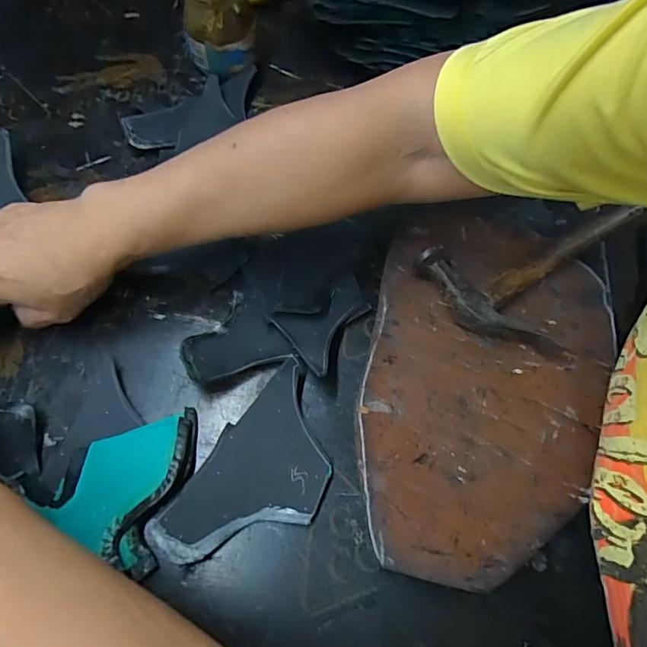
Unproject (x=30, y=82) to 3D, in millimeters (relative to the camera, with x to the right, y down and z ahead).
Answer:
(-307, -253, 485)

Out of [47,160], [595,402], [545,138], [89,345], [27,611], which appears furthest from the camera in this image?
[47,160]

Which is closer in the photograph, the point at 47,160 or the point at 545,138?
the point at 545,138

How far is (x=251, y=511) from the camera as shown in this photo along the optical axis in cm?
29.9

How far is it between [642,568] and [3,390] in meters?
0.40

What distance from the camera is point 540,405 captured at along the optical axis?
1.033 feet

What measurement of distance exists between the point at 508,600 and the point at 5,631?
26.0cm

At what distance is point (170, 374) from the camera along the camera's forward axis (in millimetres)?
345

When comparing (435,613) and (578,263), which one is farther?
(578,263)

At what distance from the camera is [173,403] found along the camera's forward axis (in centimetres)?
33.3

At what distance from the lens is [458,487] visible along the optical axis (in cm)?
29.1

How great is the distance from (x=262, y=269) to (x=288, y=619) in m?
0.24

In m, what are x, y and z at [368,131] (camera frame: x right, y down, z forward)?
(0.026, -0.112, 0.269)

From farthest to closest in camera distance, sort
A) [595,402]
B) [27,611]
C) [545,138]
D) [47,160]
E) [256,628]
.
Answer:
1. [47,160]
2. [595,402]
3. [256,628]
4. [545,138]
5. [27,611]

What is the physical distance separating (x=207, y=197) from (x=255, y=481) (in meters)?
0.19

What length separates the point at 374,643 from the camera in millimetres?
270

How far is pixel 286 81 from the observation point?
49.2cm

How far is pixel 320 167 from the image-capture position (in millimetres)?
282

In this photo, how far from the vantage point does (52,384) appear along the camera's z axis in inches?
13.32

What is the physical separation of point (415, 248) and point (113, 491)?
27.8 centimetres

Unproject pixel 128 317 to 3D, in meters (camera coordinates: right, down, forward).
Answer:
(-0.154, -0.005, 0.364)

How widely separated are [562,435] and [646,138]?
18.6cm

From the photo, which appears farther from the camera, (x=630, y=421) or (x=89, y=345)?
(x=89, y=345)
